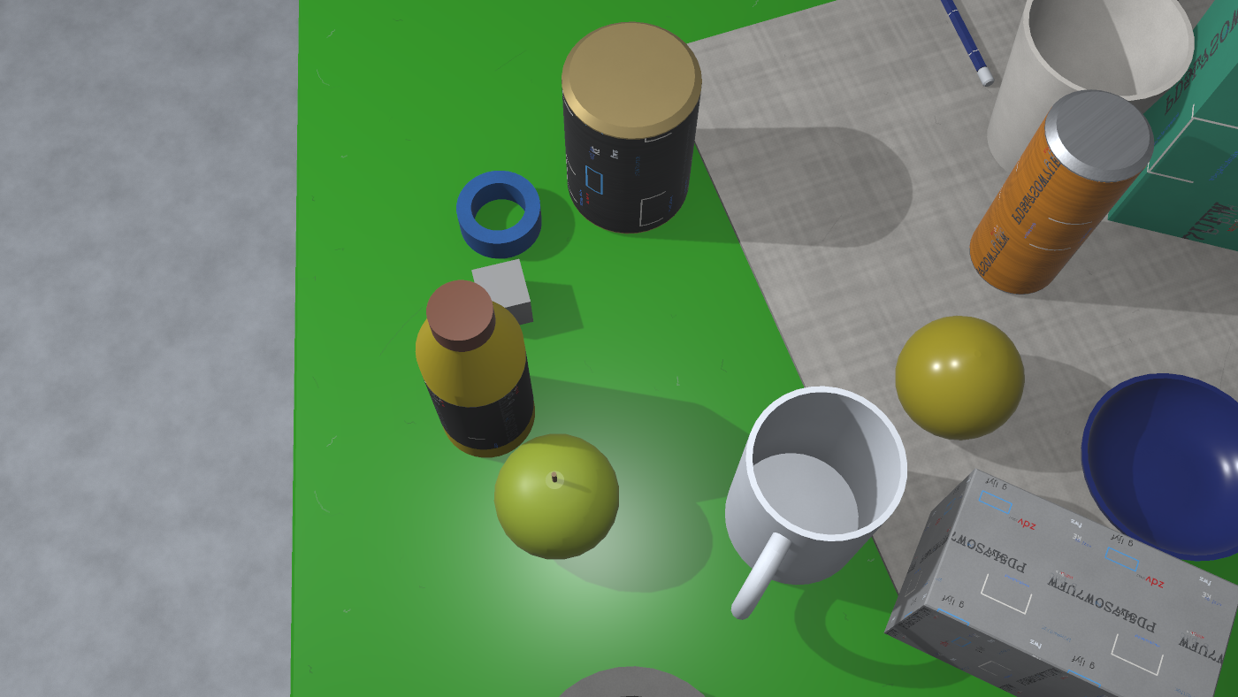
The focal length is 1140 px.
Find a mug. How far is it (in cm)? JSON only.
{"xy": [813, 486], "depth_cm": 61.8}
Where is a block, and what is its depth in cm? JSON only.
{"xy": [507, 288], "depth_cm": 63.9}
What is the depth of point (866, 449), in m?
0.569
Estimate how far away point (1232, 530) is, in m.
0.601
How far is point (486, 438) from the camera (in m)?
0.598
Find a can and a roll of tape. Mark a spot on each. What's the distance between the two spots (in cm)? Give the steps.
Can: pixel (1060, 189), depth ≈ 56.5 cm
Roll of tape: pixel (492, 191), depth ≈ 68.3 cm
Offset across the image ≈ 29.5 cm
Depth offset = 68.3 − 56.5 = 11.8 cm
Total distance = √(offset across the image² + depth offset²) = √(29.5² + 11.8²) = 31.8 cm
